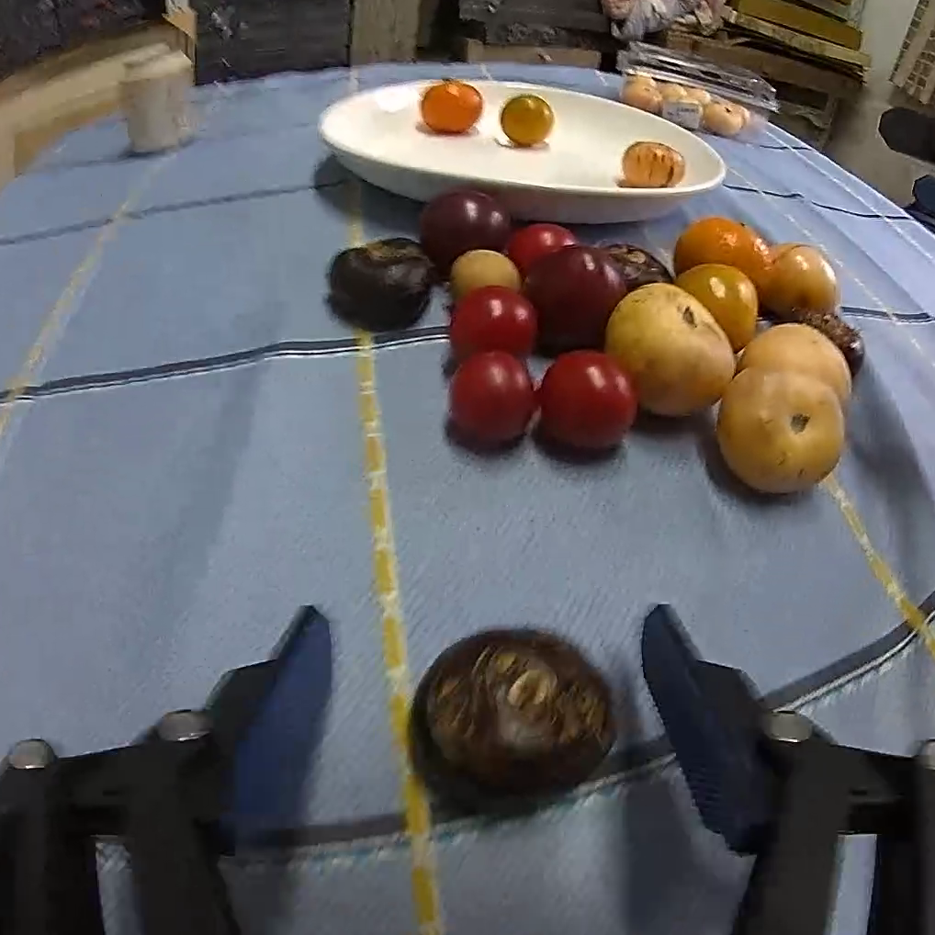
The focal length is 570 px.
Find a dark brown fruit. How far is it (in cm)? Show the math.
Location: (380, 285)
Endpoints: (329, 291), (433, 278)
Apparent size = sqrt((433 - 329)^2 + (291 - 278)^2) = 105 px
True size: about 4.0 cm
Depth = focal length * true size / apparent size = 570 * 4.0 / 105 = 21.7 cm
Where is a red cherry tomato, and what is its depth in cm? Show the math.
Location: (492, 397)
Endpoints: (489, 352), (494, 446)
Apparent size = sqrt((494 - 489)^2 + (446 - 352)^2) = 94 px
True size: about 2.7 cm
Depth = focal length * true size / apparent size = 570 * 2.7 / 94 = 16.4 cm
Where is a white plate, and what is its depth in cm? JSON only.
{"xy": [533, 189], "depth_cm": 22.4}
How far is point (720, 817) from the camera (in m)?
0.066
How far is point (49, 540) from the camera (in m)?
0.136
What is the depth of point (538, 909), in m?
0.091
